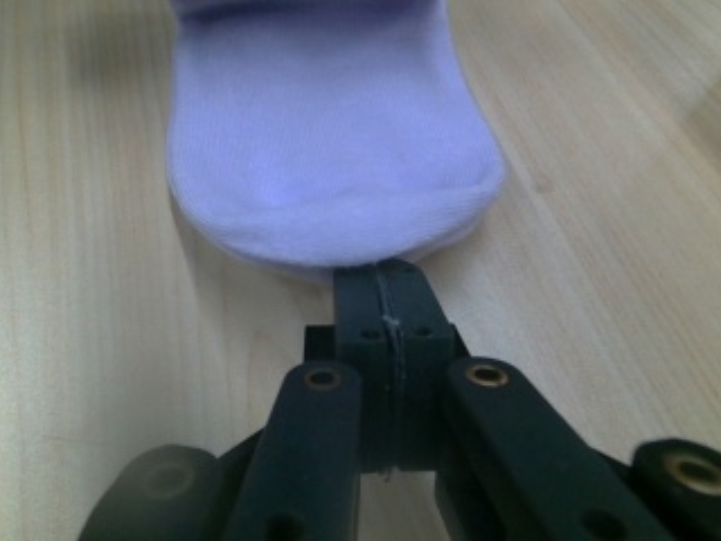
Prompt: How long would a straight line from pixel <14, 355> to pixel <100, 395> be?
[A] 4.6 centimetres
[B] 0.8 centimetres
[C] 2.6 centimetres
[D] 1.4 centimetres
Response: [C]

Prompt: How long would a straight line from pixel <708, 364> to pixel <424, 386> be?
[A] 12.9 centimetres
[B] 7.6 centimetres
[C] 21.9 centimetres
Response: [B]

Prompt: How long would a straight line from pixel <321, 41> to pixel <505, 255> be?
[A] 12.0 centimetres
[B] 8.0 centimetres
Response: [B]

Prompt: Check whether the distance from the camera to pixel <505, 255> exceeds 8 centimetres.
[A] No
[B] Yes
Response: [B]

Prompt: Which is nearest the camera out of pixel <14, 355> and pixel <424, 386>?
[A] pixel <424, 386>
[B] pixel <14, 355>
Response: [A]

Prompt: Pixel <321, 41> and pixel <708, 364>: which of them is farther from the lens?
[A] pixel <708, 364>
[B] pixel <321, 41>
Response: [B]

